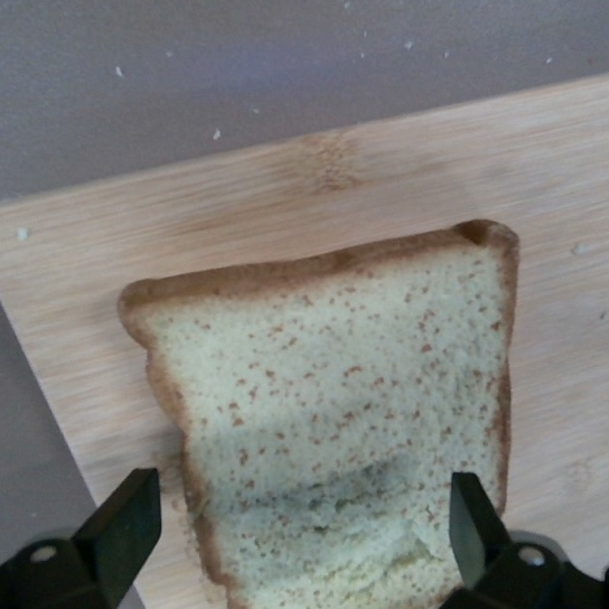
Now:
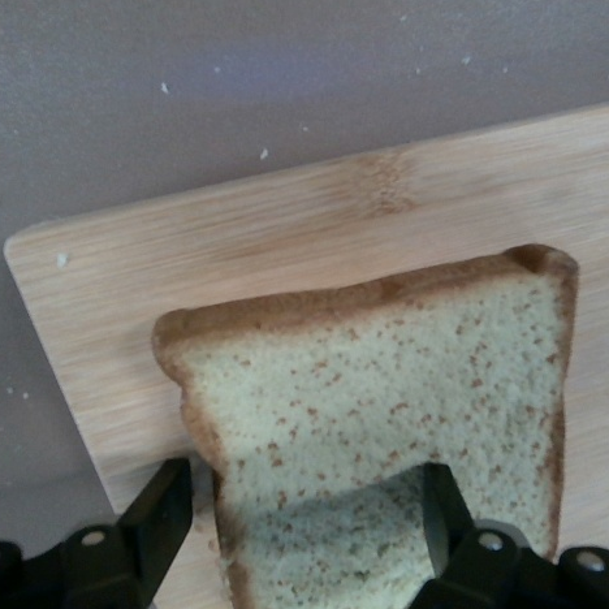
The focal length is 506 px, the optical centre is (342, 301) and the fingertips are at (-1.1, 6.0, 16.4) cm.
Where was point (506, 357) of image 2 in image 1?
[453, 324]
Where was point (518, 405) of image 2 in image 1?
[466, 369]
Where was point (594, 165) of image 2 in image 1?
[530, 145]
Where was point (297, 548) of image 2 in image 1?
[259, 503]
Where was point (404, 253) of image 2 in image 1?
[350, 227]
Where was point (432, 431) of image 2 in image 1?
[385, 393]
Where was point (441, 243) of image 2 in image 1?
[386, 218]
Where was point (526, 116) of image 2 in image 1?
[467, 98]
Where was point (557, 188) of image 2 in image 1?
[495, 166]
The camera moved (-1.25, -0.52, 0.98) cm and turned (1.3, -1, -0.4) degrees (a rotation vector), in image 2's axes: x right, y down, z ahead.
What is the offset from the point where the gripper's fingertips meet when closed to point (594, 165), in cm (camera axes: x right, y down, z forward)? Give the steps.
In image 1: (530, 145)
Lens distortion: small
Corrected for the turn = (530, 145) rotated by (-1.3, 1, 0.4) degrees = (540, 158)
Disparity in x = 540 - 594 = -54 px
Pixels from centre = 540 - 342 = 198 px
Depth = (focal length · move right - pixels from centre · move ahead) / disparity = (506 · (-1.25) - 198 · 0.98) / (-54) = (-632.5 - 194.04) / (-54) = -826.54 / (-54) = 15.3 cm
Right of the camera = (x - centre x) · depth / focal length = (594 - 342) · 15.3 / 506 = 7.6 cm
Down from the camera = (y - centre y) · depth / focal length = (165 - 301) · 15.3 / 506 = -4.1 cm
Offset = (right, down, depth) - fingertips = (7.6, -4.1, 15.3) - (-1.1, 6.0, 16.4) = (8.7, -10.1, -1.1) cm
Between the fingers? no
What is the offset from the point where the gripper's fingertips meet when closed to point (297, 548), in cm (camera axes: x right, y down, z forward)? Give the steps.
In image 1: (259, 503)
Lens distortion: small
Corrected for the turn = (259, 503) rotated by (-1.3, 1, 0.4) degrees = (266, 515)
Disparity in y = 515 - 548 = -33 px
Pixels from centre = 515 - 301 = 214 px
Depth = (focal length · move down - pixels from centre · move ahead) / disparity = (506 · (-0.52) - 214 · 0.98) / (-33) = (-263.12 - 209.72) / (-33) = -472.84 / (-33) = 14.3 cm
Right of the camera = (x - centre x) · depth / focal length = (297 - 342) · 14.3 / 506 = -1.3 cm
Down from the camera = (y - centre y) · depth / focal length = (548 - 301) · 14.3 / 506 = 7.0 cm
Offset = (right, down, depth) - fingertips = (-1.3, 7.0, 14.3) - (-1.1, 6.0, 16.4) = (-0.2, 1.0, -2.1) cm
Between the fingers? yes
